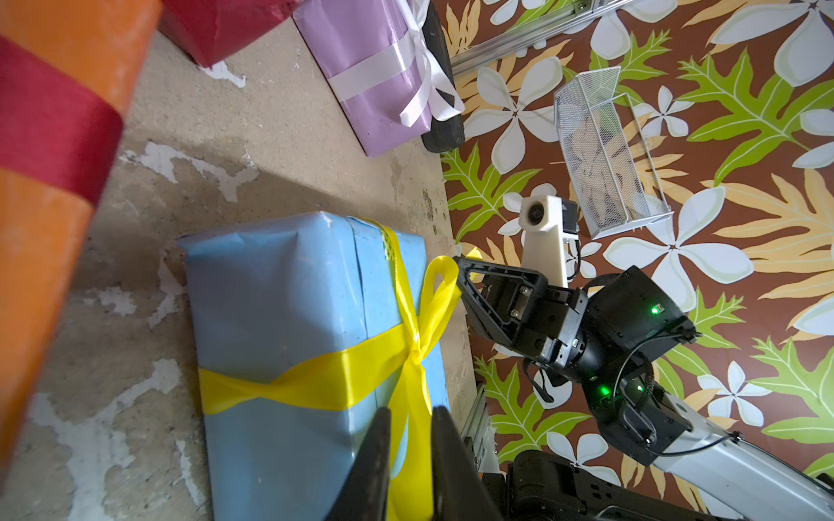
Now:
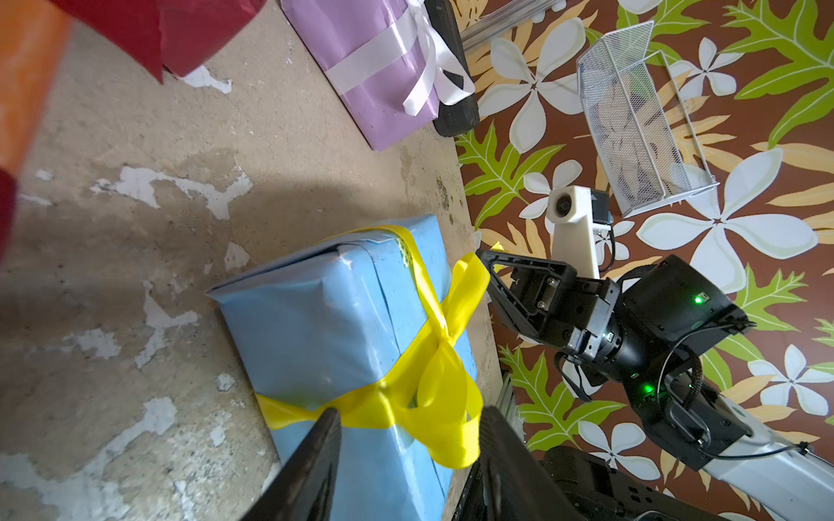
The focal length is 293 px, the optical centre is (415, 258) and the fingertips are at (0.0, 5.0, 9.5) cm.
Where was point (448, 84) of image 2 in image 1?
[440, 102]
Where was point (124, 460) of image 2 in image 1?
[132, 413]
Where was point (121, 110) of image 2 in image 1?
[150, 90]
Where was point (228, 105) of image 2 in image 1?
[241, 98]
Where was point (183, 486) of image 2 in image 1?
[182, 446]
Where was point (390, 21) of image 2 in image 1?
[392, 40]
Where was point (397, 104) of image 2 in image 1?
[393, 115]
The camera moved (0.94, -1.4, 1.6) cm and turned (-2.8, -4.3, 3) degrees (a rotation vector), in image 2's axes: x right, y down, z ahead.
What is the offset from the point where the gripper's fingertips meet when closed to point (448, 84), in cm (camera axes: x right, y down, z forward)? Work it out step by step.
Match in image 1: (440, 102)
Lens distortion: small
Corrected for the turn = (440, 102) rotated by (2.8, 4.3, -3) degrees = (454, 80)
Shift in x = 454 − 448 = 6 px, too small to triangulate
Depth by eye ≈ 27.0 cm
Right of the camera ≈ 3.0 cm
Down from the camera ≈ -15.0 cm
Offset = (right, down, depth) − fingertips = (3.0, -15.0, 27.0) − (0.0, 5.0, 9.5) = (3.0, -20.0, 17.5) cm
Between the fingers? no
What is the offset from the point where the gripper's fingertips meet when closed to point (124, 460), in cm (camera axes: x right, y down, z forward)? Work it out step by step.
Match in image 1: (132, 413)
Lens distortion: small
Corrected for the turn = (132, 413) rotated by (2.8, 4.3, -3) degrees = (185, 399)
Shift in x = 185 − 124 = 61 px
Pixels from centre = 185 − 415 = -230 px
Depth = (focal length × move right − pixels from centre × move ahead) ÷ shift = (293 × 0.94 − (-230) × 1.6) ÷ 61 = (275.42 − (-368)) ÷ 61 = 643.42 ÷ 61 = 10.5 cm
Right of the camera ≈ -10.5 cm
Down from the camera ≈ 6.9 cm
Offset = (right, down, depth) − fingertips = (-10.5, 6.9, 10.5) − (0.0, 5.0, 9.5) = (-10.5, 1.9, 1.0) cm
Between the fingers? no
